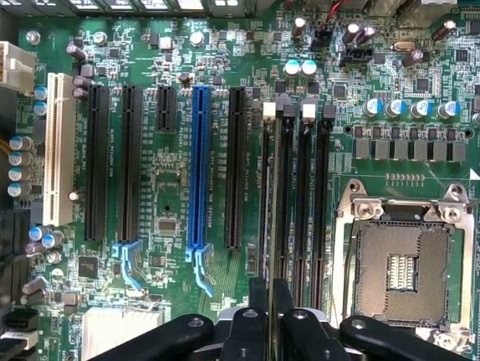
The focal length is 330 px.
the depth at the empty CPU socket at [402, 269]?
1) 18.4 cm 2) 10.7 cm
1
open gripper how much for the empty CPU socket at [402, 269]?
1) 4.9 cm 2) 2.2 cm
1
